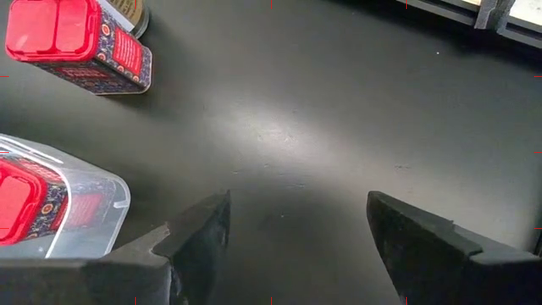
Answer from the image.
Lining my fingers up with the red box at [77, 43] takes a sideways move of 15 cm to the left.
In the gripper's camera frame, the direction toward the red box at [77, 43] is up.
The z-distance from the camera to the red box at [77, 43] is 19 cm.
